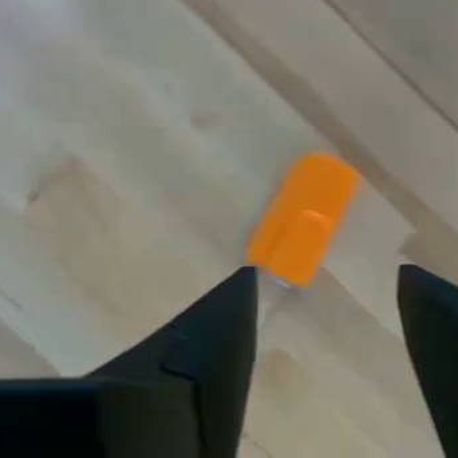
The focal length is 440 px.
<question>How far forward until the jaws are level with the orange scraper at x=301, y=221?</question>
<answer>9.1cm</answer>
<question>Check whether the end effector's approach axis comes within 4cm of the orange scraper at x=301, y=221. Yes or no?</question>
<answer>yes</answer>
